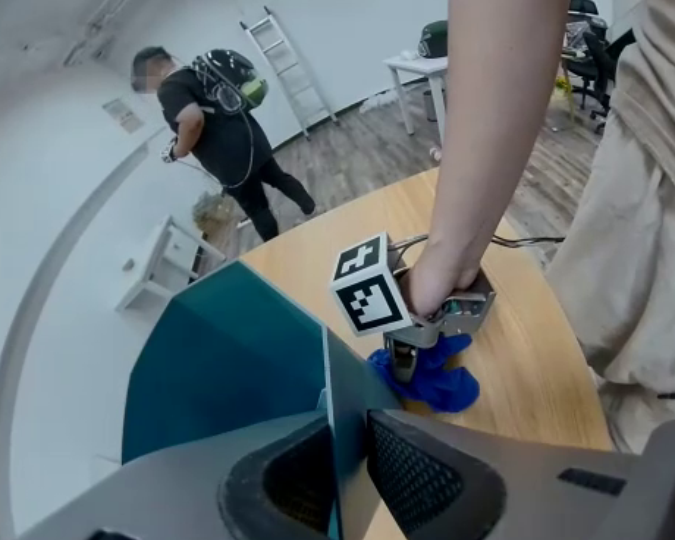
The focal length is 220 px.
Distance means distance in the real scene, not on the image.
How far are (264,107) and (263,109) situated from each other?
0.105 feet

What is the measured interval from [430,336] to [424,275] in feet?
0.197

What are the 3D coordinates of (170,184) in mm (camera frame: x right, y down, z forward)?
(-2274, -1228, 2652)

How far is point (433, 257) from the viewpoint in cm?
19.4

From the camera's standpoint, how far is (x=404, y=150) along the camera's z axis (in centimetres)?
207.9

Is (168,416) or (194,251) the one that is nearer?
(168,416)

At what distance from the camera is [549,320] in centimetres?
26.8

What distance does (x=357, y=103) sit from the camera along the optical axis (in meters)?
3.286

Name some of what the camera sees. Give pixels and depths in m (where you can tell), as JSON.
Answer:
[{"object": "backpack", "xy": [232, 75]}, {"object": "cloth", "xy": [439, 385], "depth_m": 0.247}]

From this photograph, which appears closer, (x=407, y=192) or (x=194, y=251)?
(x=407, y=192)

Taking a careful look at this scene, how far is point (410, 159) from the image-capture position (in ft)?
6.413

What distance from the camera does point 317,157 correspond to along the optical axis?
2.770 metres

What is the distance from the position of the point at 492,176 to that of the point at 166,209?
3.350 m

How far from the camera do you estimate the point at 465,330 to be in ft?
0.690

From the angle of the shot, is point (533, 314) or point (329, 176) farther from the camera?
point (329, 176)

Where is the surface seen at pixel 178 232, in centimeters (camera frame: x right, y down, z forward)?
(-200.8, -51.8, 253.6)

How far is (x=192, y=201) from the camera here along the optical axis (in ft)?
9.719

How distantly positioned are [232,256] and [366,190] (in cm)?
157.3
